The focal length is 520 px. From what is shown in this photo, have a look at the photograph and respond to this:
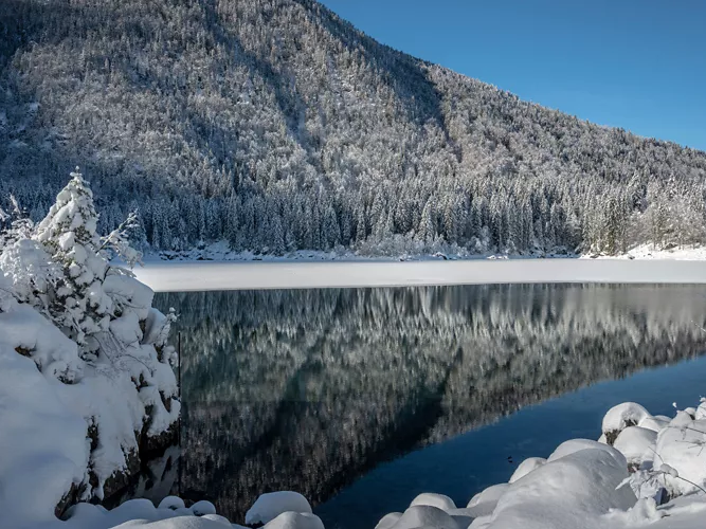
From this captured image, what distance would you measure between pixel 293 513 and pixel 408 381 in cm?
1057

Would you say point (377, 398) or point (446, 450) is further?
point (377, 398)

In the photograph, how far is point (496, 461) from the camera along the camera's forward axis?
10.6m

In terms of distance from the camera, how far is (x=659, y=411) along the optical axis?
1305 cm

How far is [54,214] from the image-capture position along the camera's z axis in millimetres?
11039

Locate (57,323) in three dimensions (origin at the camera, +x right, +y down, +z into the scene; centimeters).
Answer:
(-591, 118, 1043)

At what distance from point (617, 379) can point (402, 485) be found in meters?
9.93

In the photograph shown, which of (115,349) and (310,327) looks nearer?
(115,349)

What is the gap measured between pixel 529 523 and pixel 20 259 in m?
9.71

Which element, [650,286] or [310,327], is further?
[650,286]

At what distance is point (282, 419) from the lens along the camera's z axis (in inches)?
516

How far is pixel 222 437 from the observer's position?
473 inches

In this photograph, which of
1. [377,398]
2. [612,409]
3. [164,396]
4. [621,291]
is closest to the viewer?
[612,409]

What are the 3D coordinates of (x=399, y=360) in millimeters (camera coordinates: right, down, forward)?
(1687, 3482, 19050)

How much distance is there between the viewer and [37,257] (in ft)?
32.7

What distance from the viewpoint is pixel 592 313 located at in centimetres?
2849

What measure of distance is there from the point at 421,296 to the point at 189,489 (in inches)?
1094

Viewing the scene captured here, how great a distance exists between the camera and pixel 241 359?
63.6ft

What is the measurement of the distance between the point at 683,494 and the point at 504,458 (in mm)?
7090

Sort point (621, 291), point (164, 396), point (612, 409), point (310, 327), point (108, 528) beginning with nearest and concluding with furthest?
1. point (108, 528)
2. point (612, 409)
3. point (164, 396)
4. point (310, 327)
5. point (621, 291)

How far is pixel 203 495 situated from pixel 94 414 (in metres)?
2.42

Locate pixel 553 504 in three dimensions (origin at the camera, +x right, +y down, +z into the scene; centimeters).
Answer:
(168, 201, 441)

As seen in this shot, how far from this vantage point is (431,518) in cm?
617
